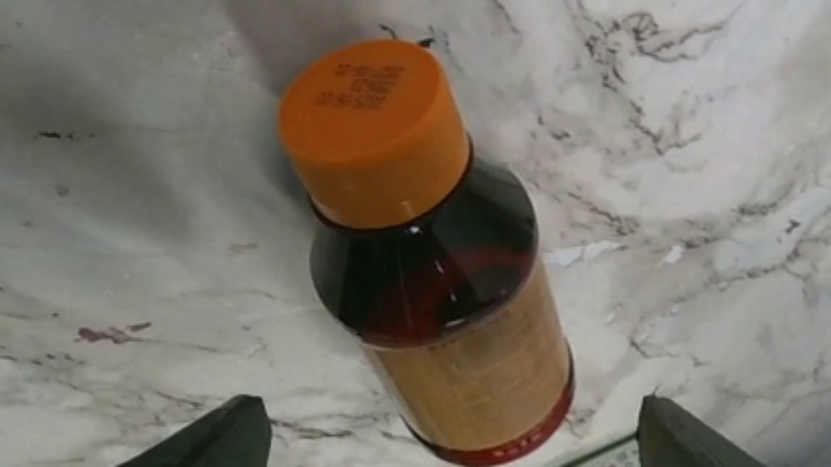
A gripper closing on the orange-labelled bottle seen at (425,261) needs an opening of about 0.043m.
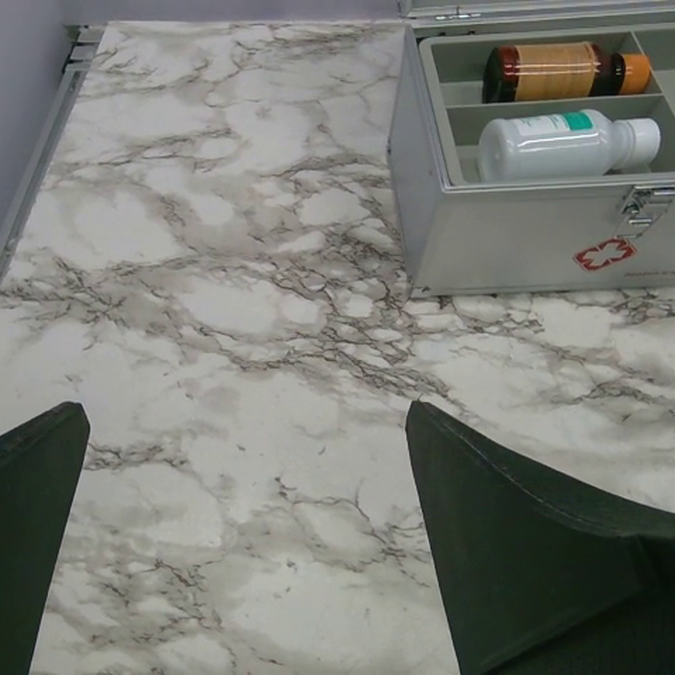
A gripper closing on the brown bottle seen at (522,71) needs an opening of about 0.035m.
